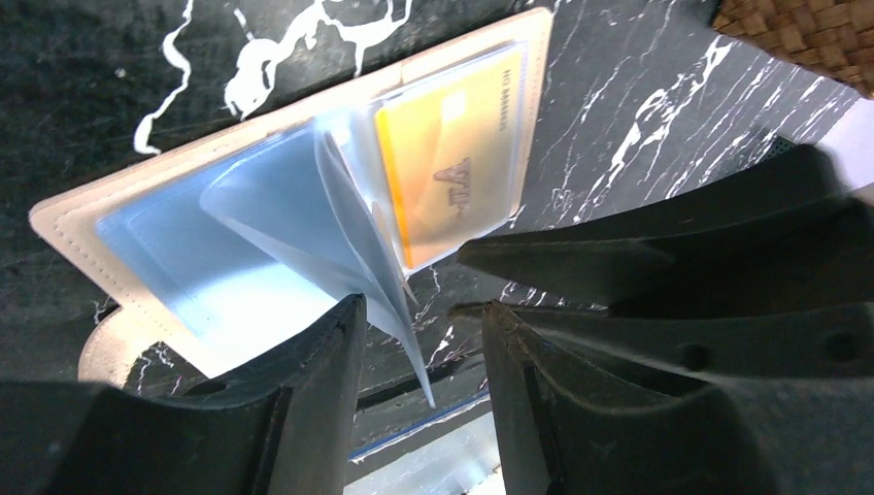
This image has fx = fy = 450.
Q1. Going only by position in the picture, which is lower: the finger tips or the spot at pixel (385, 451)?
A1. the spot at pixel (385, 451)

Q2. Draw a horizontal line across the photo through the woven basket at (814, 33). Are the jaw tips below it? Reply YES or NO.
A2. YES

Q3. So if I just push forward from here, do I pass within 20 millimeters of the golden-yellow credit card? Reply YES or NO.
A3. NO

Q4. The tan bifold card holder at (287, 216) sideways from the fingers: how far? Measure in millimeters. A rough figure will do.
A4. left by 41 millimeters

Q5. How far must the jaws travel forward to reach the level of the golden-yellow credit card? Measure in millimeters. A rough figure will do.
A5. 55 millimeters

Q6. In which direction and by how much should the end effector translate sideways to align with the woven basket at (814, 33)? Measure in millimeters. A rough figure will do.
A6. right by 170 millimeters

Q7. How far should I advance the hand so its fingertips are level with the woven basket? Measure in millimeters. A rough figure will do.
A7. 114 millimeters

